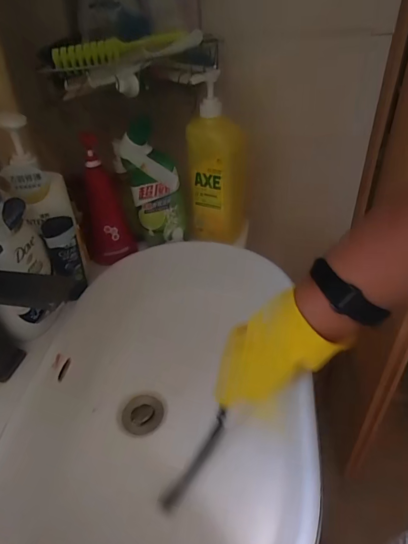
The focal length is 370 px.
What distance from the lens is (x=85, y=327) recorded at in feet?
1.891

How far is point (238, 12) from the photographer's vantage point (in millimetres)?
613

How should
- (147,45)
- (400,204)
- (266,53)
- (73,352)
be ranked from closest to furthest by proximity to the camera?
1. (400,204)
2. (147,45)
3. (73,352)
4. (266,53)

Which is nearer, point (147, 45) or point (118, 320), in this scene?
point (147, 45)

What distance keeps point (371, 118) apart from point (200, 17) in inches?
29.50

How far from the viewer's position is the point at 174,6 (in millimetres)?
623

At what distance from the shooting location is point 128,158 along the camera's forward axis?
0.547m

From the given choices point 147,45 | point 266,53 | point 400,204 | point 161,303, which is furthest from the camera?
point 266,53

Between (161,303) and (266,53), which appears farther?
(266,53)

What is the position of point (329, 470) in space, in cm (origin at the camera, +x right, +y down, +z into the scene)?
(36.9, 58.6, 110.2)

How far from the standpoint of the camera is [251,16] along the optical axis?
0.606 m

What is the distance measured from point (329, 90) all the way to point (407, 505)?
3.851 feet

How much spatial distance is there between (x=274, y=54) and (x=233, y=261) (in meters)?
0.435

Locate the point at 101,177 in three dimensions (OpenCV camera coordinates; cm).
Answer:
(-15.9, -14.7, 57.9)

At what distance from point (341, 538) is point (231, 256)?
93.2 centimetres

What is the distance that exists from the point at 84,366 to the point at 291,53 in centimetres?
68.2

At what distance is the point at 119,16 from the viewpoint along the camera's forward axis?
0.539 m

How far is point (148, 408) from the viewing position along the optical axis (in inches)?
21.58

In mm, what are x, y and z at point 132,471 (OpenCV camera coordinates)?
(-96, 268, 501)

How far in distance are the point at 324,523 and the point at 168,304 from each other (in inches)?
34.59

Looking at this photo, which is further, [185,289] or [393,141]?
[393,141]

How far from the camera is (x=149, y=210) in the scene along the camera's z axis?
62.2 centimetres

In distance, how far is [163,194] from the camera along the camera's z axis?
0.587m
